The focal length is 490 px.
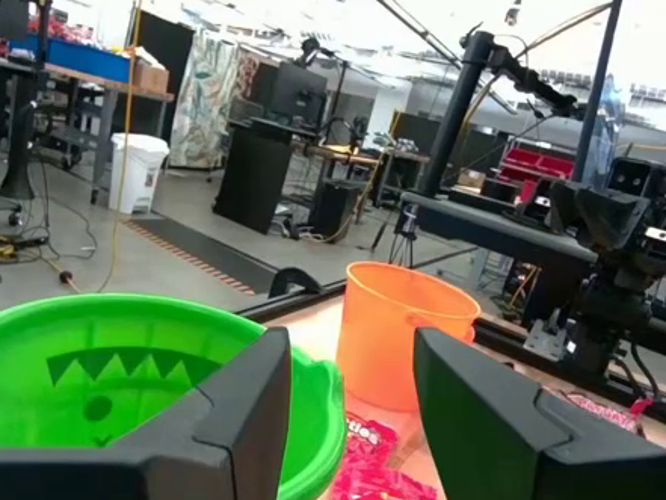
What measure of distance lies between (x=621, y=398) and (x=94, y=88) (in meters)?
4.830

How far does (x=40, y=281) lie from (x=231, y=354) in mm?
2621

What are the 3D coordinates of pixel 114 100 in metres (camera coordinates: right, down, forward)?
(-1.822, -1.241, 3.985)

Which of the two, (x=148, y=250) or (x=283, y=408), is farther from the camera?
(x=148, y=250)

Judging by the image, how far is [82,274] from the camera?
8.728ft

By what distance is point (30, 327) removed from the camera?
0.745 feet

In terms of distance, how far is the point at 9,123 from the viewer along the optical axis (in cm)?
309.3

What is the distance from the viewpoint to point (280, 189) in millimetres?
4466

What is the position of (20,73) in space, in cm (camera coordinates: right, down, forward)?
(-177.6, -100.3, 268.9)

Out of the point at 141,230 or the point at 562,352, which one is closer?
the point at 562,352

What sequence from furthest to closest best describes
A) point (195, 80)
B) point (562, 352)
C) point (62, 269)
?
point (195, 80) → point (62, 269) → point (562, 352)

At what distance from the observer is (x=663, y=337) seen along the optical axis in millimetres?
945

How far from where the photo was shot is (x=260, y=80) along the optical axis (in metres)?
4.934

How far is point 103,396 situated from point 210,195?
205.84 inches

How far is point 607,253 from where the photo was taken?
59.7 centimetres

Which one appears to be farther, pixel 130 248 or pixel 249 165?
pixel 249 165

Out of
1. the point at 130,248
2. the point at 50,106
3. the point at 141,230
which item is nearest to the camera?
the point at 130,248

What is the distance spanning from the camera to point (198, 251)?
353.7 centimetres

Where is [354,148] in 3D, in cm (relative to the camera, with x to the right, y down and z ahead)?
(21.1, -105.7, 517.4)

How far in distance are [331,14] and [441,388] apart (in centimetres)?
567.6

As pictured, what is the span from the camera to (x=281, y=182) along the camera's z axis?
4451 millimetres

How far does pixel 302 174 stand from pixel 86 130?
2287 mm

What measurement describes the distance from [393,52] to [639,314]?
5.006 m
